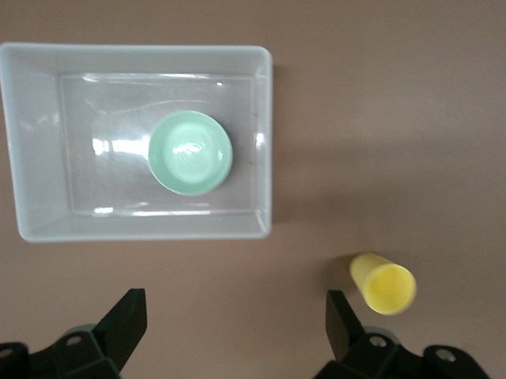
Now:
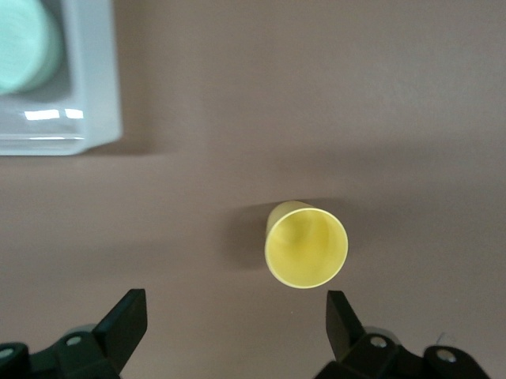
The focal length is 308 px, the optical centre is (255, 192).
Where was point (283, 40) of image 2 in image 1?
[365, 150]
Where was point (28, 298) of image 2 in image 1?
[186, 318]
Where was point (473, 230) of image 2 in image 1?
[487, 270]
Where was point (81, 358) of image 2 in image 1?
on the gripper
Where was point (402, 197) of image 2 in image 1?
[439, 248]
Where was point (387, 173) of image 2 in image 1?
[428, 233]
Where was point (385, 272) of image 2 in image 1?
[426, 299]
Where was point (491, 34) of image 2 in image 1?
[495, 145]
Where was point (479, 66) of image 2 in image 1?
[488, 165]
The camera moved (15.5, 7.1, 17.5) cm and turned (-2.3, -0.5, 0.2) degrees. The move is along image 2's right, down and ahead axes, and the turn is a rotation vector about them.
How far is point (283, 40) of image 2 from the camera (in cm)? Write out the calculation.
Match in image 1: (365, 150)
Lens distortion: small
Corrected for the turn = (365, 150) rotated by (2.3, 0.5, -0.2) degrees = (369, 137)
Disparity in y = 137 − 40 = 97 px
Pixels from centre = 137 − 192 = -55 px
Depth = (focal length × move down − pixels from centre × move ahead) / disparity = (308 × 7.1 − (-55) × 17.5) / 97 = (2186.8 − (-962.5)) / 97 = 3149.3 / 97 = 32.5 cm
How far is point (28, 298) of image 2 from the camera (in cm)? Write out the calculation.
Match in image 1: (186, 318)
Lens distortion: small
Corrected for the turn = (186, 318) rotated by (2.3, 0.5, -0.2) degrees = (190, 304)
Disparity in x = 190 − 28 = 162 px
Pixels from centre = 190 − 255 = -65 px
Depth = (focal length × move right − pixels from centre × move ahead) / disparity = (308 × 15.5 − (-65) × 17.5) / 162 = (4774 − (-1137.5)) / 162 = 5911.5 / 162 = 36.5 cm
